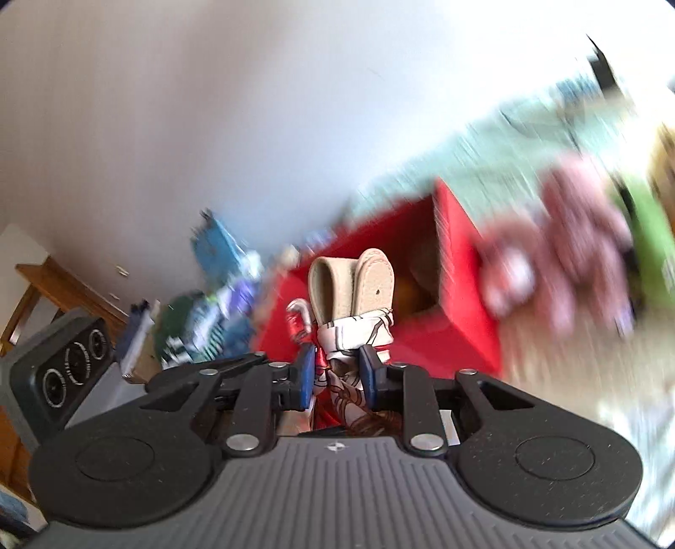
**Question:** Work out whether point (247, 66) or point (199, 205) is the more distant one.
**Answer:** point (199, 205)

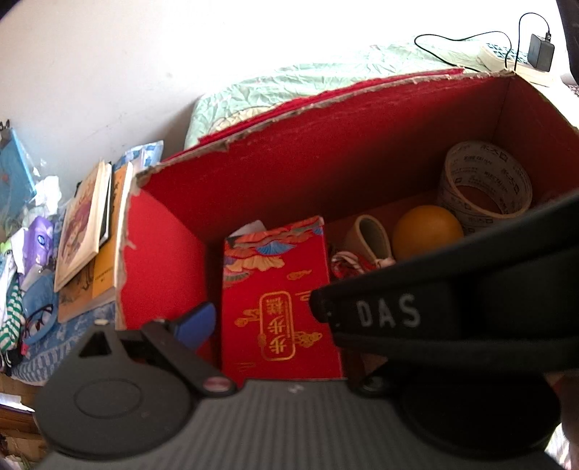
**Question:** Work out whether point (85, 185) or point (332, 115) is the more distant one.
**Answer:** point (85, 185)

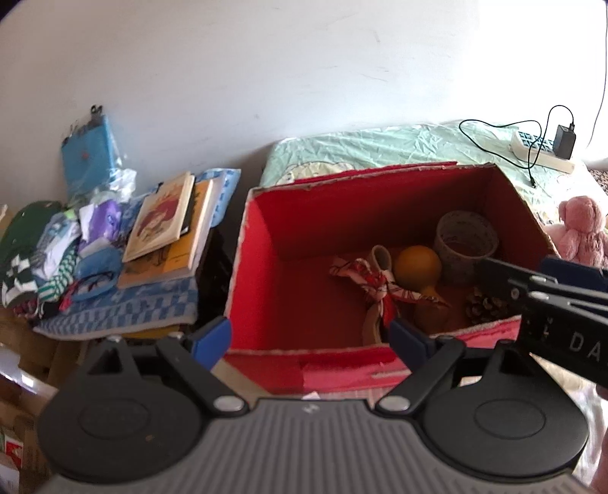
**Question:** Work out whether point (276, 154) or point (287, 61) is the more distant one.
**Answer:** point (276, 154)

